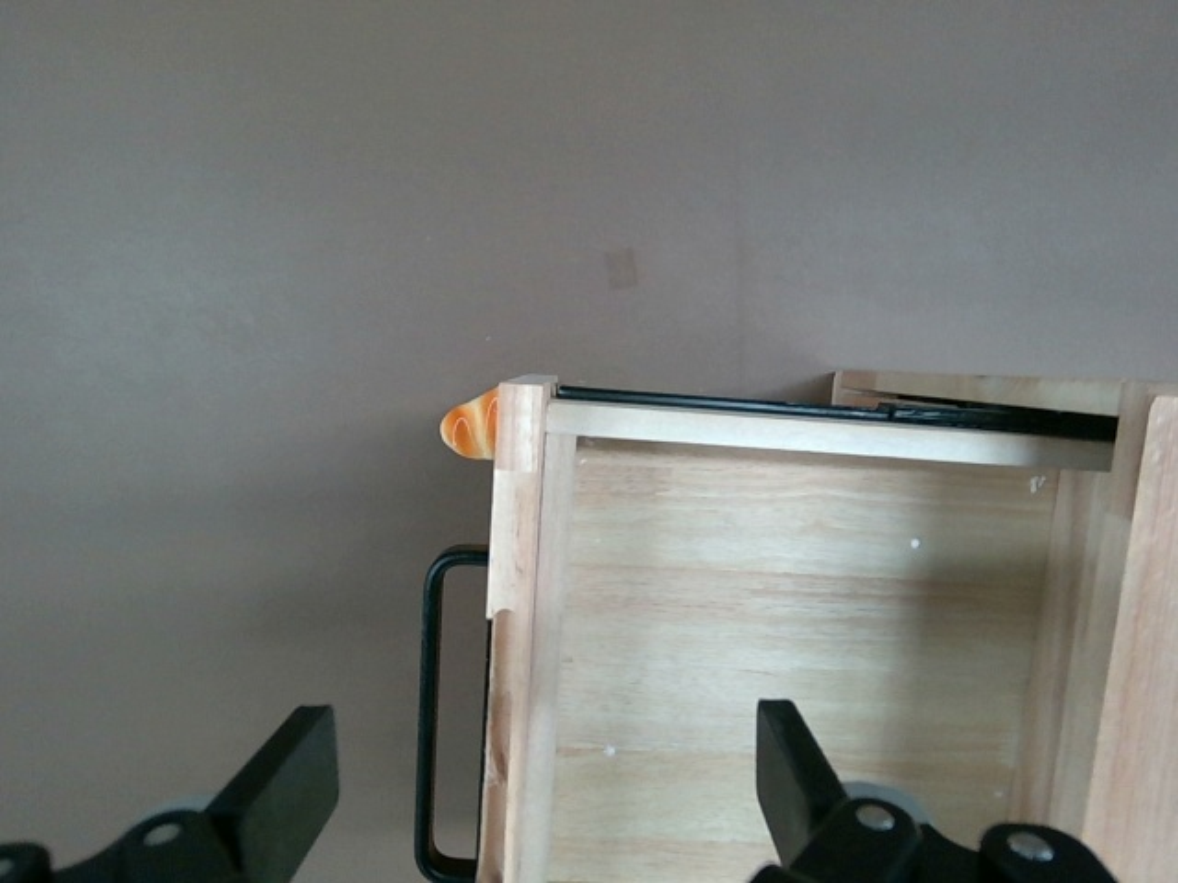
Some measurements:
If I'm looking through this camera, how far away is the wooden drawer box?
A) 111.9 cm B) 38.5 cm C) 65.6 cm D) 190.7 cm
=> B
